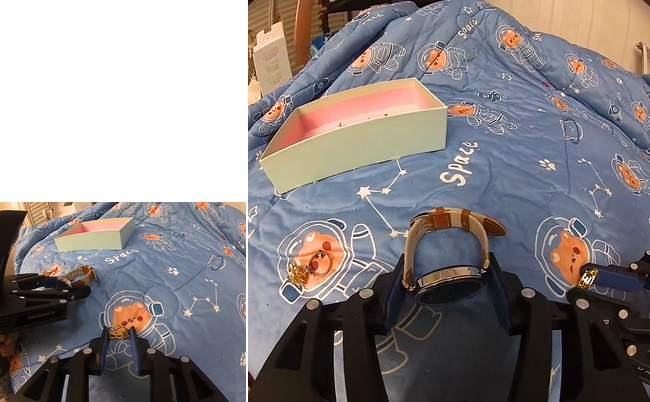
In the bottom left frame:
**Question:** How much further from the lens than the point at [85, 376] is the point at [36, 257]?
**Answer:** 218 mm

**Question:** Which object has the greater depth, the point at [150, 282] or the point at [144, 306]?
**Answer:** The point at [150, 282]

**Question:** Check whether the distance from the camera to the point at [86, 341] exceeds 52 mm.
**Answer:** Yes

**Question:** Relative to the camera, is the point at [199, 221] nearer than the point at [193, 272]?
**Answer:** No

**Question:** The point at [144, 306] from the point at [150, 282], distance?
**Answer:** 44 mm

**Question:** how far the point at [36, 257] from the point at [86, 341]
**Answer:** 353 mm

